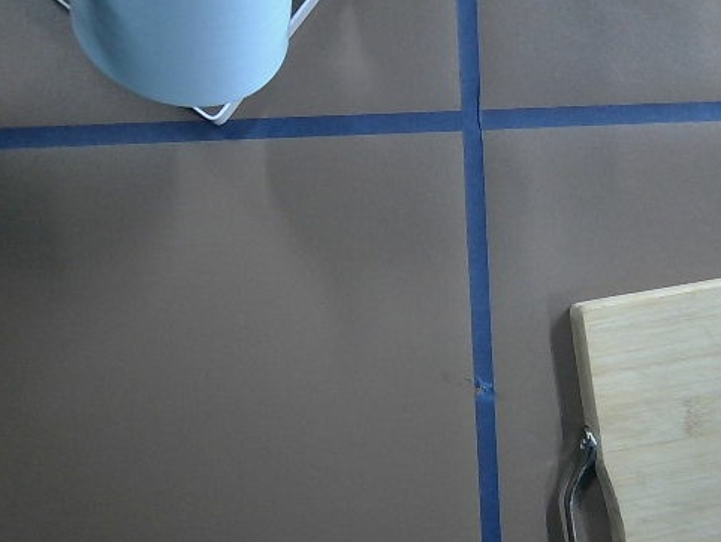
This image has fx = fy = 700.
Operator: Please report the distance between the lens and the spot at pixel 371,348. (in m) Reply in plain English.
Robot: The spot at pixel 371,348 has a depth from the camera of 0.343 m.
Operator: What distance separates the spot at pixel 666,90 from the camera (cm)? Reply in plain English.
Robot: The spot at pixel 666,90 lies at roughly 34.7 cm from the camera.
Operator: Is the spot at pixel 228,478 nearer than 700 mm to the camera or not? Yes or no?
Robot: Yes.
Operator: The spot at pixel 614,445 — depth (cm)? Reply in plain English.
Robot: The spot at pixel 614,445 lies at roughly 33.4 cm from the camera.
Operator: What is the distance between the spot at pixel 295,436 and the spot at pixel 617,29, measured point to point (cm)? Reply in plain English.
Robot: Between the spot at pixel 295,436 and the spot at pixel 617,29, the distance is 25.8 cm.
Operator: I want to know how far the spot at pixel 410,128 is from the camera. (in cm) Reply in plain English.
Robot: The distance from the camera to the spot at pixel 410,128 is 34.4 cm.
